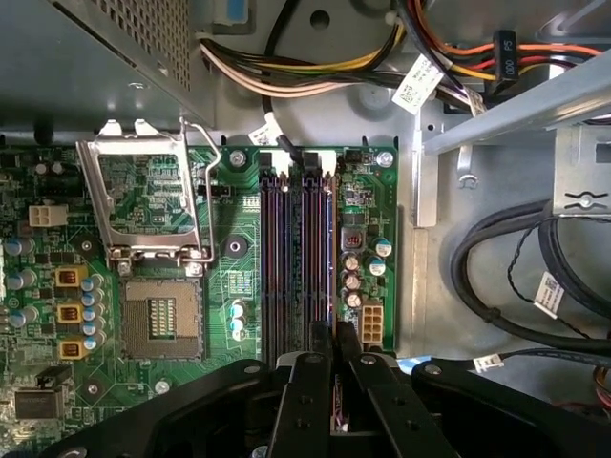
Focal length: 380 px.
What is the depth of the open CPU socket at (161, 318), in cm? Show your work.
True size ≈ 4.0 cm
Endpoints: (161, 280), (161, 358)
Size in pixels = 358 - 280 = 78 px
Distance = focal length * true size / size in pixels = 380 * 4.0 / 78 = 19.5 cm
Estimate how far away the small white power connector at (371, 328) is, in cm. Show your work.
True size ≈ 1.9 cm
Endpoints: (371, 304), (371, 343)
Size in pixels = 343 - 304 = 39 px
Distance = focal length * true size / size in pixels = 380 * 1.9 / 39 = 18.5 cm
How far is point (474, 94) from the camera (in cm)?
15.6
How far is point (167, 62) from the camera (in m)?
0.126
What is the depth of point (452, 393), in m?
0.100
